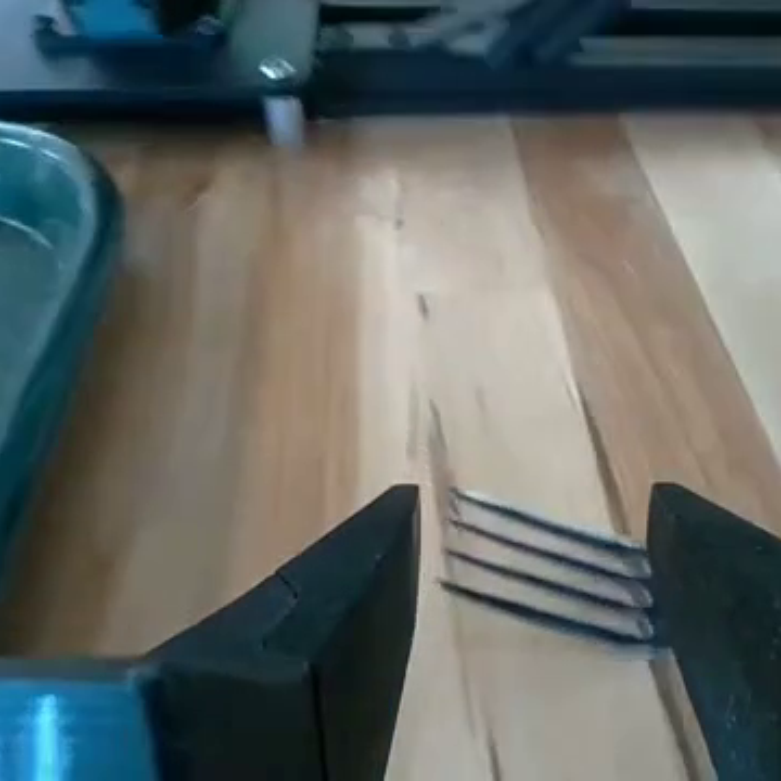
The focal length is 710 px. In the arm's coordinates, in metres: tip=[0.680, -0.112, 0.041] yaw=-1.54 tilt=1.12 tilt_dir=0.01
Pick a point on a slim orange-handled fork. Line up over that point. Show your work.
Slim orange-handled fork: pixel (539, 569)
Spot straight below the gripper: (526, 637)
Gap right in the picture ~ 0.003 m
Gap up in the picture ~ 0.015 m
Picture right, in the arm's axes = (cos(yaw), sin(yaw)) = (cos(-1.54), sin(-1.54)) = (0.031, -1.000)
Picture up, in the arm's axes = (-sin(yaw), cos(yaw)) = (1.000, 0.031)
Move = gap right * picture right + gap up * picture up = 0.003 * (0.031, -1.000) + 0.015 * (1.000, 0.031) = (0.015, -0.003) m
Target = tip + move = (0.680, -0.112) + (0.015, -0.003) = (0.695, -0.115) m
Distance to move = sqrt(0.015**2 + (-0.003)**2) = 0.015 m
Lined up before moving (within 0.02 m)? 0.015 < 0.02, so yes
